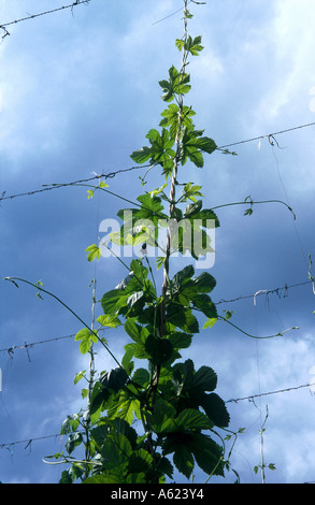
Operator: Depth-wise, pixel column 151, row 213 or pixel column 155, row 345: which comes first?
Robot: pixel column 155, row 345
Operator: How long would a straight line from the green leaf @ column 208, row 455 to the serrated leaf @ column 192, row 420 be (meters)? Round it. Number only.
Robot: 0.1
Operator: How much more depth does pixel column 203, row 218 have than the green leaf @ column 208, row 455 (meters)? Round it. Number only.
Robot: 0.3
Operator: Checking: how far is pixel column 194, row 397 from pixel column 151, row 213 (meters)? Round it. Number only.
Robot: 0.5
